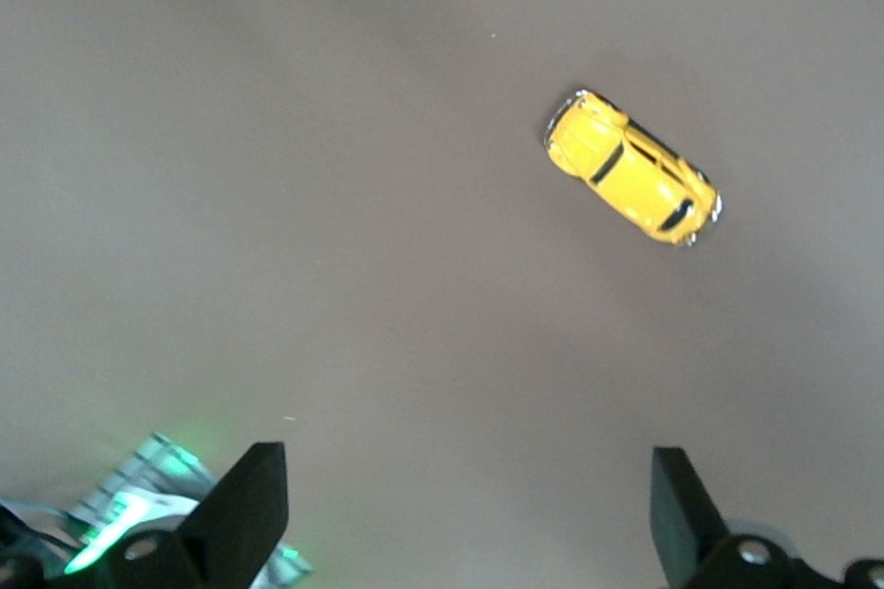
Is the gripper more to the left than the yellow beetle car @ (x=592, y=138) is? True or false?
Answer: true
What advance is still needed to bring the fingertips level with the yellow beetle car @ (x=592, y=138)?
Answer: 20.2 cm
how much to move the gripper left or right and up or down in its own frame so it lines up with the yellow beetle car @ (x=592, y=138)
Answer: right 5.7 cm, then up 9.1 cm
